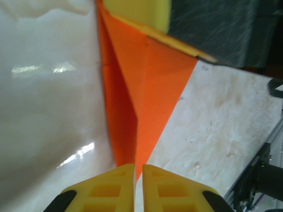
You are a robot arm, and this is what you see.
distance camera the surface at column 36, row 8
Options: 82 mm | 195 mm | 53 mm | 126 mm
82 mm
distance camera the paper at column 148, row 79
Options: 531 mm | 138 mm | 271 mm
138 mm
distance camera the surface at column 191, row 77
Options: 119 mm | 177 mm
177 mm
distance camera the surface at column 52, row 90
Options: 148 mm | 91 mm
91 mm
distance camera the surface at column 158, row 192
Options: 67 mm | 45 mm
67 mm
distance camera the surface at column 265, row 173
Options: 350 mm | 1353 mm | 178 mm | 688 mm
350 mm
